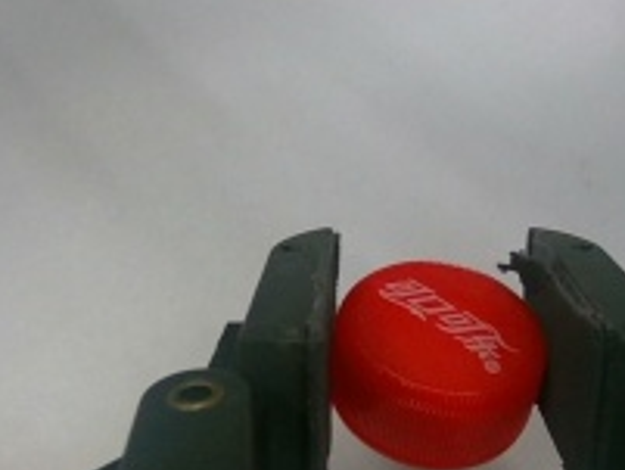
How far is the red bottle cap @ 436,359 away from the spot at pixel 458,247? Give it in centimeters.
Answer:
It's about 7.5 centimeters.
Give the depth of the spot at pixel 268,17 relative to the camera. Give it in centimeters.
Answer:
Somewhere near 20.9 centimeters.
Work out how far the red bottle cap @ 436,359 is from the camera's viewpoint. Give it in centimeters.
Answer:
Maybe 7.8 centimeters.
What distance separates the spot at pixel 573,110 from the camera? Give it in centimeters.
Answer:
Estimated at 16.8 centimeters.
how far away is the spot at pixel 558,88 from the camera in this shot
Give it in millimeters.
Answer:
The depth is 173 millimeters.
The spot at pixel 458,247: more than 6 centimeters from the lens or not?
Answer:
Yes
